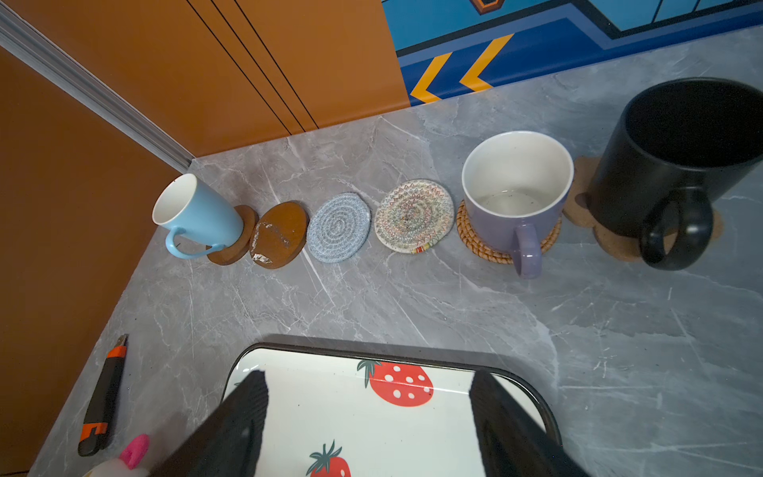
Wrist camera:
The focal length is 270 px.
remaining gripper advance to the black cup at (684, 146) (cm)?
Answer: 17 cm ahead.
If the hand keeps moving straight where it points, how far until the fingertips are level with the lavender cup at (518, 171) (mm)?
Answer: Close to 214 mm.
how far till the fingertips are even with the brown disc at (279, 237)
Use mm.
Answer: Approx. 314 mm.
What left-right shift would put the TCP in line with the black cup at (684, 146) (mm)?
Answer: 272 mm to the right to line up with the black cup at (684, 146).
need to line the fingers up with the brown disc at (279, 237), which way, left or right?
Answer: Left!
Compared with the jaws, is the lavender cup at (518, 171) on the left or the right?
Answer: Right.
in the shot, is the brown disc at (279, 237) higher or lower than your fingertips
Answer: In the shot, the brown disc at (279, 237) appears higher than the fingertips.
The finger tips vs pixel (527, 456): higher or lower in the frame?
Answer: In the frame, the finger tips appear higher than pixel (527, 456).
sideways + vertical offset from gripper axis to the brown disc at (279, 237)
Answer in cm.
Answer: Aligning the claw with the brown disc at (279, 237) in the tool frame takes 14 cm to the left and 11 cm down.
